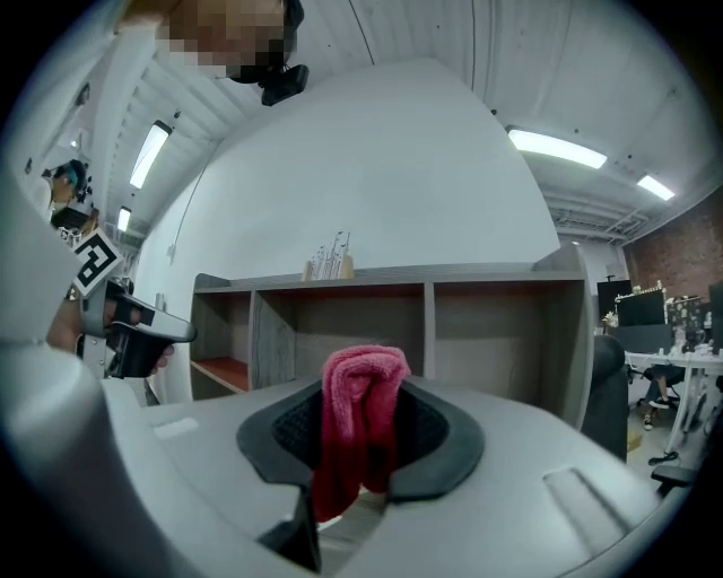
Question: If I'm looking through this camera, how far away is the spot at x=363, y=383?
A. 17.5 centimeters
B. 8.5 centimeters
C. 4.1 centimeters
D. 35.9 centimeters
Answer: B

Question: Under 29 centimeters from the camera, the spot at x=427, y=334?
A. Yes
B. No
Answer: A

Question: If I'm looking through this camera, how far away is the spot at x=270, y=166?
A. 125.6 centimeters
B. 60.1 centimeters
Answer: B

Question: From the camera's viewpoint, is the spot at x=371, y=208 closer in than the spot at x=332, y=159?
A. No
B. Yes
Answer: B

